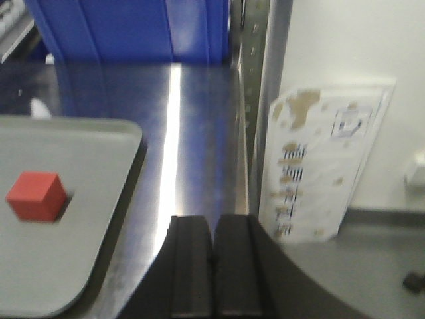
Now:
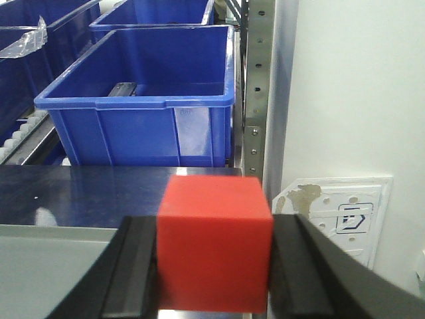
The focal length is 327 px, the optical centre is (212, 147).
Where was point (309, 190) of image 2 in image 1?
[308, 95]
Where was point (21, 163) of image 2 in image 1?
[2, 60]
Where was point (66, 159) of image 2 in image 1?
[50, 55]
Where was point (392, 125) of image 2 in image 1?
[404, 22]
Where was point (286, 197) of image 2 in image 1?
[284, 101]
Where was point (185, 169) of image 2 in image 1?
[179, 69]
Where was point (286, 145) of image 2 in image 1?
[288, 45]
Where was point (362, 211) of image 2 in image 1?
[360, 116]
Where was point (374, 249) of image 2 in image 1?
[367, 154]
